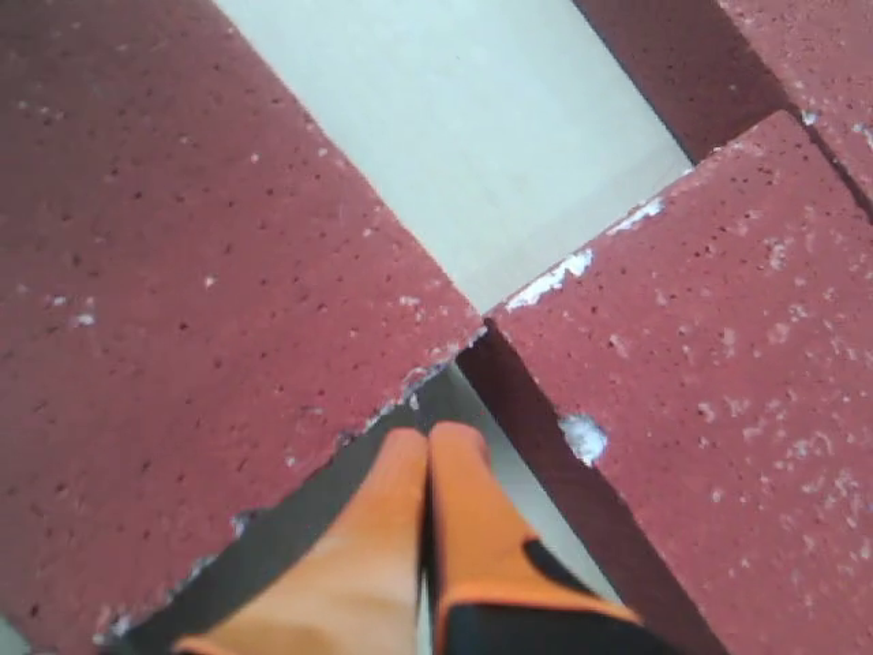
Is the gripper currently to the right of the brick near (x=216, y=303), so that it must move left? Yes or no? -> yes
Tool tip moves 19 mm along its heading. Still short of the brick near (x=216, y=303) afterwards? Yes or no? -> yes
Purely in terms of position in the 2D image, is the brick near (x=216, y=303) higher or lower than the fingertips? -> higher
